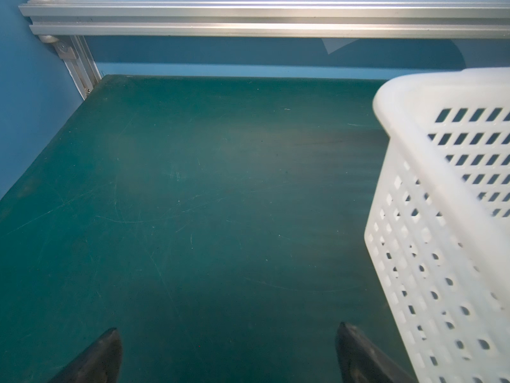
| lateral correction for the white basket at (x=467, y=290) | 10.4 cm to the right. |
